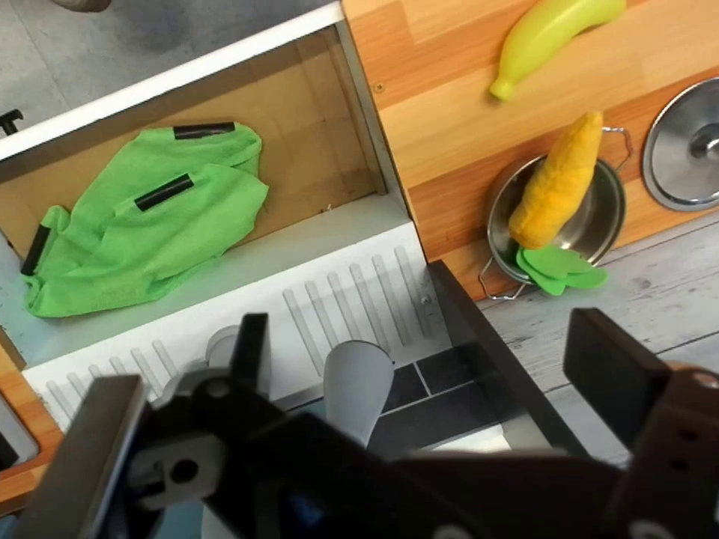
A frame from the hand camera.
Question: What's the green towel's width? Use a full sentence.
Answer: The green towel has a width of 11.2 cm.

